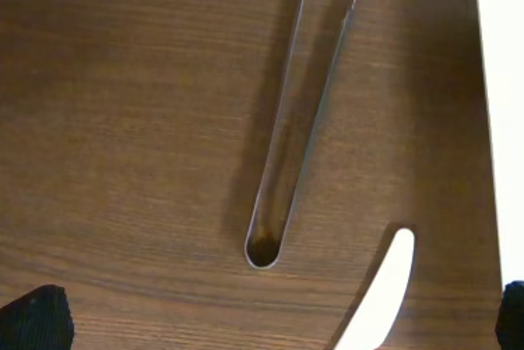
Operator: Which way, left or right, should you tell someone standing in front of the camera and facing it to turn so the pale plastic knife at (372, 321) is straight ahead?
Robot: left
Operator: If this picture were rotated 180 degrees, would the pale plastic knife at (372, 321) end up to the left or right of the thin metal utensil at (263, 245)?
Robot: left
Operator: If the robot must leave behind whichever item appears nearer the top of the photo, which of the thin metal utensil at (263, 245) or the pale plastic knife at (372, 321) does it take?
Robot: the pale plastic knife
